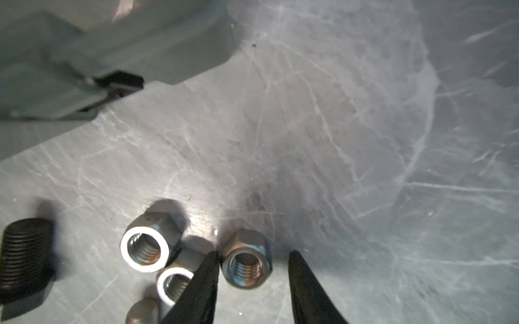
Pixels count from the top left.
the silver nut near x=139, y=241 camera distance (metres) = 0.09
